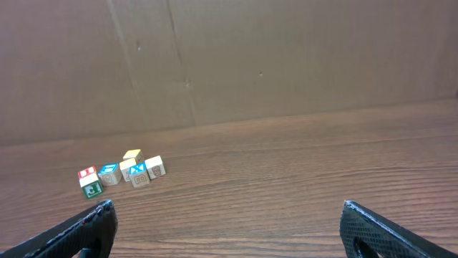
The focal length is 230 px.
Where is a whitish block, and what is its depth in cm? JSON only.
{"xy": [110, 175], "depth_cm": 44.1}
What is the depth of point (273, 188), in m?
0.377
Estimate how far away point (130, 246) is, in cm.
31.7
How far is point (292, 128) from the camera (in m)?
0.553
